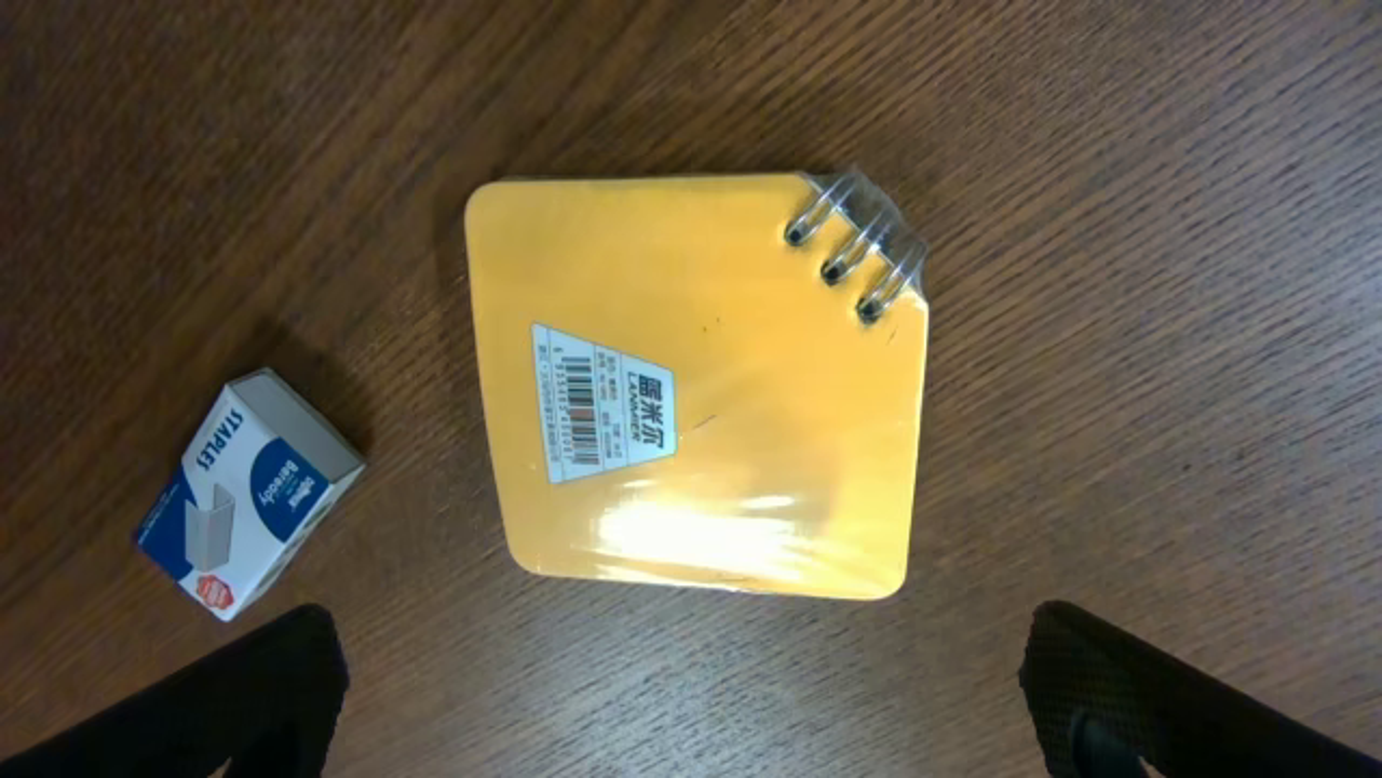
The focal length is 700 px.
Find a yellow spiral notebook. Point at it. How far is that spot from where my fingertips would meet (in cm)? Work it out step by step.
Where the fingertips would meet: at (686, 638), depth ≈ 9.5 cm
Yellow spiral notebook: at (702, 314), depth ≈ 11.9 cm
Ahead = object depth − fingertip depth = 11.9 − 9.5 = 2.4 cm
Right of the fingertips ≈ 0.2 cm
Down from the fingertips ≈ -4.7 cm
Straight-line distance = √(ahead² + right² + down²) = √(2.4² + 0.2² + (-4.7)²) = 5.3 cm
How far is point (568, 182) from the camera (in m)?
0.119
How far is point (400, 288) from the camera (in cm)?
14.4
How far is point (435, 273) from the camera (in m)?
0.142
